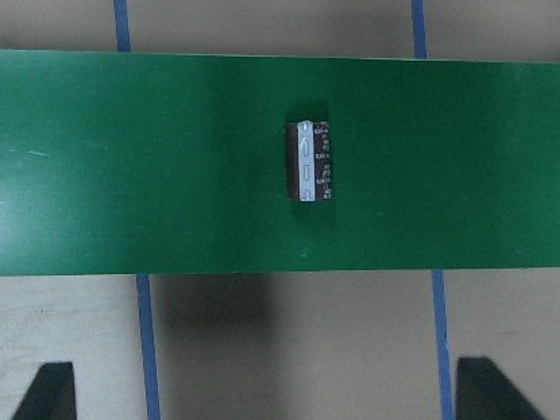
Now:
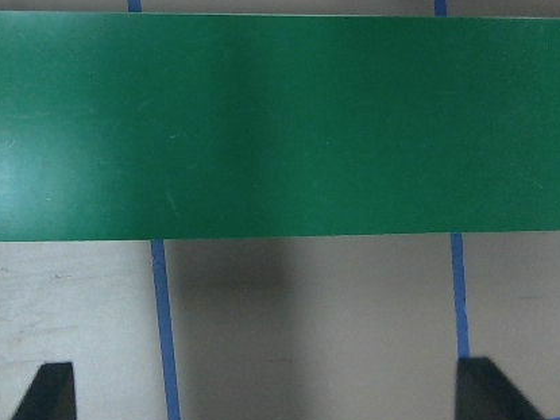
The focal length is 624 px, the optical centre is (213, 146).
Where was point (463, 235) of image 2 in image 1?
[444, 272]
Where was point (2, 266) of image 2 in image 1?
out of view
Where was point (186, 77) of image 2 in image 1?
[173, 115]
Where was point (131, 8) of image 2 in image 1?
[120, 48]
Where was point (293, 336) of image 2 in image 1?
[277, 372]
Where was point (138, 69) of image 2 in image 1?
[126, 107]
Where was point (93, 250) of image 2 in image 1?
[79, 284]
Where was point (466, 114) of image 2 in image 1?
[444, 153]
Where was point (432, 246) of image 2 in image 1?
[414, 283]
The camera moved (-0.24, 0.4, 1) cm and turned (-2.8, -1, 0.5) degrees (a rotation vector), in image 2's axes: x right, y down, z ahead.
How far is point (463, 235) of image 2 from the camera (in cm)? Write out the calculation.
Match in image 1: (444, 272)
Lens distortion: small
With the camera's turn undone = (444, 272) rotated by (2.8, 1, -0.5) degrees = (455, 239)
Shift in x = 455 - 463 = -8 px, too small to triangulate
Estimated depth ~ 51.5 cm
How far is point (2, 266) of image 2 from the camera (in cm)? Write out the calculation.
Match in image 1: out of view, so can't triangulate
Estimated depth ~ 48.1 cm
